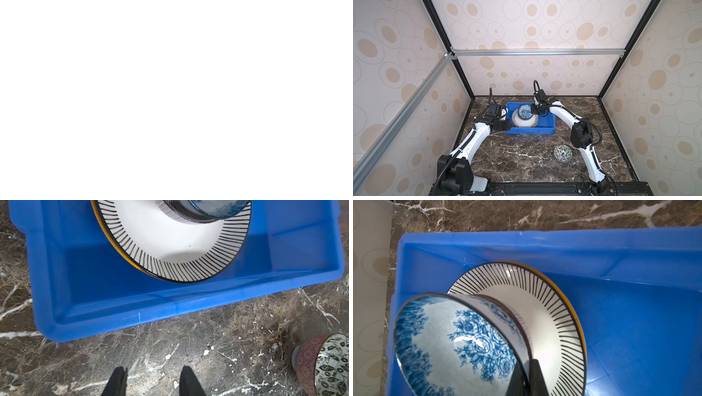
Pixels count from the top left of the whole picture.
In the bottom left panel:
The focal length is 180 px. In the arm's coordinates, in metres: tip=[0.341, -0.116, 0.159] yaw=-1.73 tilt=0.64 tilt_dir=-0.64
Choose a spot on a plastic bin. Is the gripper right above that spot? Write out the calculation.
Plastic bin: at (148, 315)
Going straight down, the gripper lands at: (113, 327)
Gap right in the image ≈ 0.016 m
Gap up in the image ≈ 0.024 m
Image right, in the arm's axes = (cos(yaw), sin(yaw)) = (cos(-1.73), sin(-1.73)) = (-0.159, -0.987)
Image up, in the arm's axes = (-sin(yaw), cos(yaw)) = (0.987, -0.159)
Move = gap right × image right + gap up × image up = 0.016 × (-0.159, -0.987) + 0.024 × (0.987, -0.159) = (0.021, -0.020) m
Goal = tip + move = (0.341, -0.116) + (0.021, -0.020) = (0.362, -0.136) m
Distance to move = √(0.021² + (-0.020)²) = 0.029 m
Lined up (within 0.02 m)? 0.029 ≥ 0.02, so no
